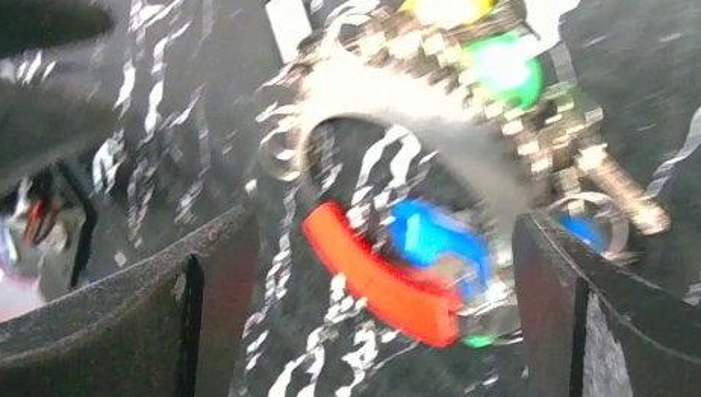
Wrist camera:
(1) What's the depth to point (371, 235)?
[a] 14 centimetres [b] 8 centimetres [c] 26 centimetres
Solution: c
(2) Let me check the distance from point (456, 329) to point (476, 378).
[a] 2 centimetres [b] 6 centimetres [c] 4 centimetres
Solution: a
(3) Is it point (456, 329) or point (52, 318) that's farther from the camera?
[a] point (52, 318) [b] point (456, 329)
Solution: b
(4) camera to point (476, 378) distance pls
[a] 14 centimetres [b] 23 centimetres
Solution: b
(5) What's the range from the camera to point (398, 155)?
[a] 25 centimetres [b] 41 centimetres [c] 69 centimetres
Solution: a
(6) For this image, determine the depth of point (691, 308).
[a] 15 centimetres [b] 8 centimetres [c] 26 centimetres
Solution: b
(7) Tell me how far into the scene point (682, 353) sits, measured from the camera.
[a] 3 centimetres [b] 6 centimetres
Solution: b
